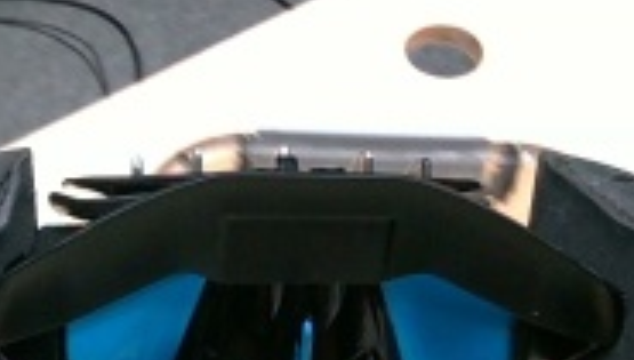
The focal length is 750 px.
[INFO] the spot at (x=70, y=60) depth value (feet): 4.3
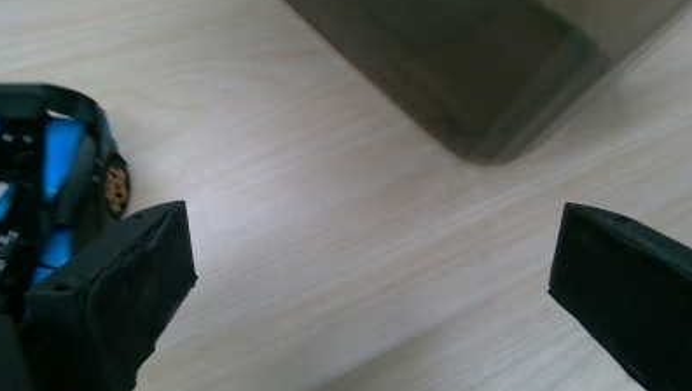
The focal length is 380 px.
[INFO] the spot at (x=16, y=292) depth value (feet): 0.3
